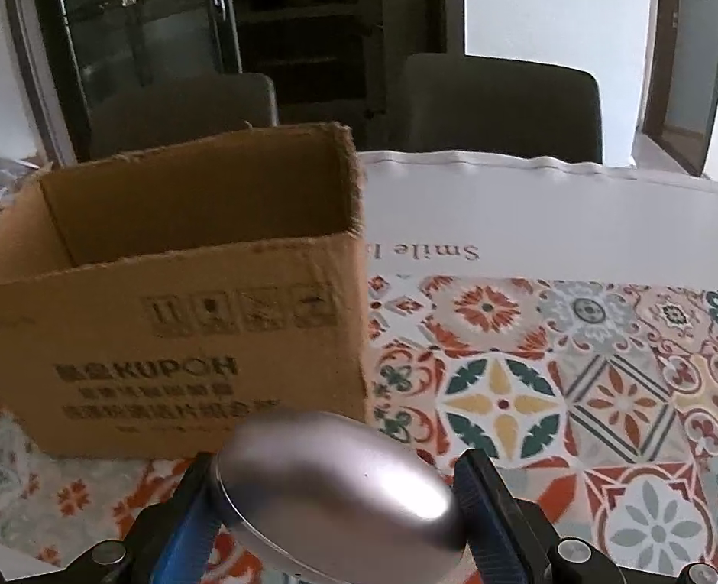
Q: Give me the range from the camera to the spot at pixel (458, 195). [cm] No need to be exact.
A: 53
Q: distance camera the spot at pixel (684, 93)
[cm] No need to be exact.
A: 265
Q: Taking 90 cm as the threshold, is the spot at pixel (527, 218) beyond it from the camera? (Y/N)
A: N
